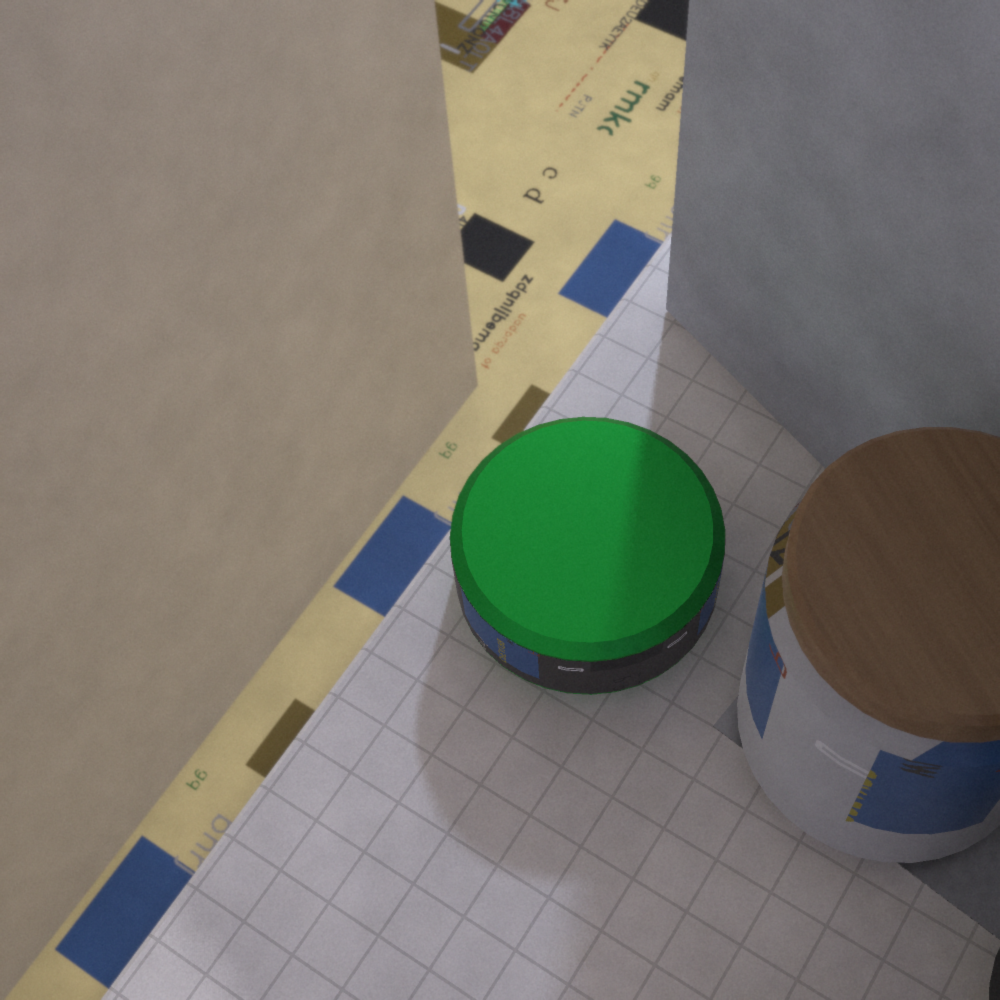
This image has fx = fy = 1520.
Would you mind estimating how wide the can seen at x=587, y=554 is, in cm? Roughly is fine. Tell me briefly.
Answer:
8 cm wide.
